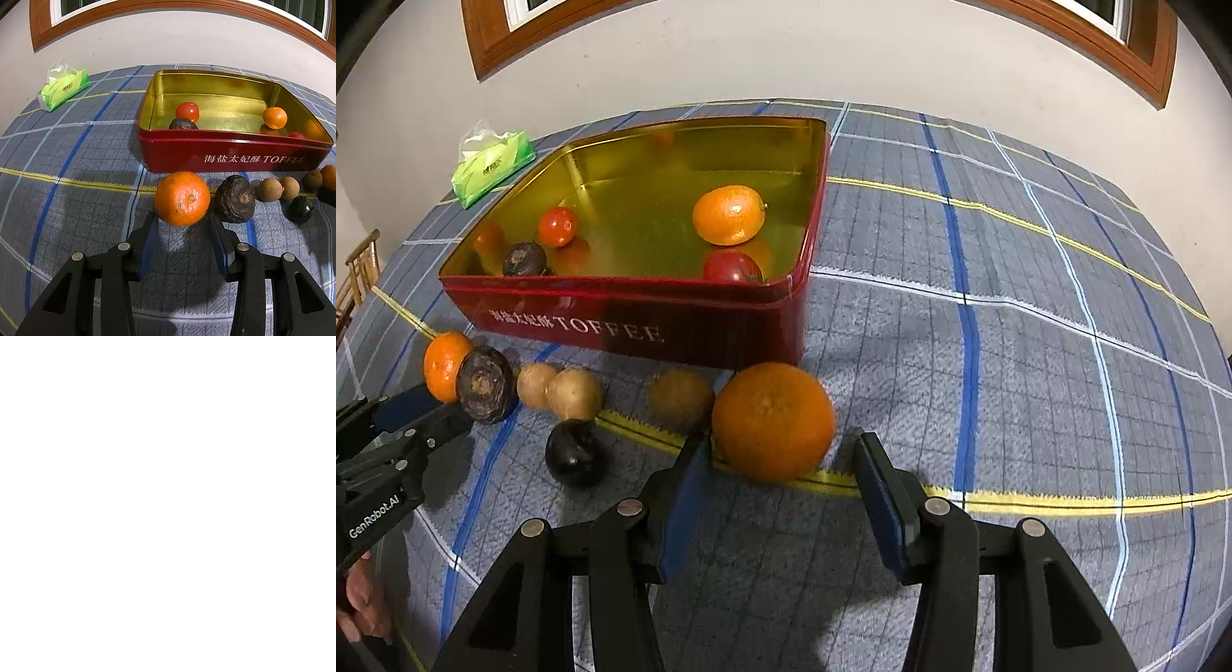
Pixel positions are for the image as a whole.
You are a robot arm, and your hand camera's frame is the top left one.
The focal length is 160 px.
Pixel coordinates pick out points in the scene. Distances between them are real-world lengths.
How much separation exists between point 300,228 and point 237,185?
0.285 ft

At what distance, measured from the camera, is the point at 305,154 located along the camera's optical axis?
4.96 inches

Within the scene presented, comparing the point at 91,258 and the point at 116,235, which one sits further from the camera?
the point at 116,235

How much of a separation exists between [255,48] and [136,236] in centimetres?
71.8

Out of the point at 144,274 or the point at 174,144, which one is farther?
the point at 174,144

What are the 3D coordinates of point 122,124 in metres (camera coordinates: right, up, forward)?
(-0.066, 0.062, 0.216)

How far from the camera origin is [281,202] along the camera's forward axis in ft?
0.413

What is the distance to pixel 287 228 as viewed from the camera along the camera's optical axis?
10.8cm

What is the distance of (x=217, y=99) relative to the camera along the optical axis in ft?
0.826

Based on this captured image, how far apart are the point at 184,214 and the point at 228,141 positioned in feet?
0.225

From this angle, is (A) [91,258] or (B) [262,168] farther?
(B) [262,168]

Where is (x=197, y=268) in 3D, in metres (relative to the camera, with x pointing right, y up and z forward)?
(0.020, -0.074, 0.100)

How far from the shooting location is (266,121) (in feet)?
0.629

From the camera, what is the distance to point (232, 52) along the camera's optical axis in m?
0.464

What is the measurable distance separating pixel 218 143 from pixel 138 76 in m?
0.336

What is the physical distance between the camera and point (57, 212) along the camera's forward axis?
133 mm

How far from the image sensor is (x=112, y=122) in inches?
8.75

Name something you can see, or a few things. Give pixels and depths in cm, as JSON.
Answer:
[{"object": "wrinkled dark fruit", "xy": [235, 198], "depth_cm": 10.8}, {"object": "tomato", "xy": [187, 111], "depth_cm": 18.6}, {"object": "green tissue pack", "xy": [63, 89], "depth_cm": 28.7}, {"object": "red toffee tin", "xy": [233, 155], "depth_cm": 13.5}]
